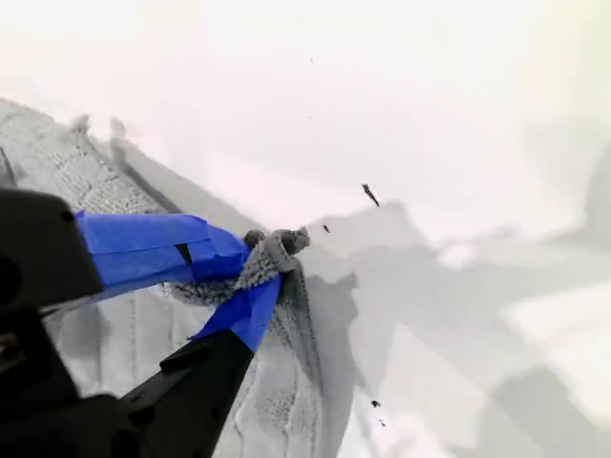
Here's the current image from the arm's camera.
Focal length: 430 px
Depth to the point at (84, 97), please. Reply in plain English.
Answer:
The point at (84, 97) sits 18.6 cm from the camera.
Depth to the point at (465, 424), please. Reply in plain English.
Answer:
The point at (465, 424) sits 16.9 cm from the camera.
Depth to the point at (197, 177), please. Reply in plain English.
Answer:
The point at (197, 177) sits 17.9 cm from the camera.
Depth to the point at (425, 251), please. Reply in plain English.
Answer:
The point at (425, 251) sits 15.1 cm from the camera.
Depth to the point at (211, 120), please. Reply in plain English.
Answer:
The point at (211, 120) sits 16.4 cm from the camera.
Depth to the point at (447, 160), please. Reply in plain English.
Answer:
The point at (447, 160) sits 13.6 cm from the camera.
